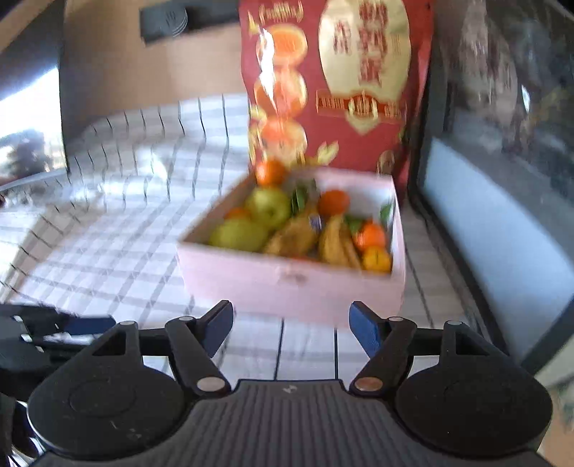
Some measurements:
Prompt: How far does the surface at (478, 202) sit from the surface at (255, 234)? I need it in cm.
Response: I'd say 22.9 centimeters.

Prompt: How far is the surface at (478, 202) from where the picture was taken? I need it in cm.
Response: About 21.8 centimeters from the camera.

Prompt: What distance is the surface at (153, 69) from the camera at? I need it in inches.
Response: Roughly 15.6 inches.

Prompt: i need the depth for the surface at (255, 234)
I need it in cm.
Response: 26.3 centimeters or so.

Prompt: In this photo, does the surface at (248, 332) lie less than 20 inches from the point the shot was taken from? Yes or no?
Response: yes

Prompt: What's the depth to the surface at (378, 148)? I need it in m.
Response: The depth is 0.324 meters.

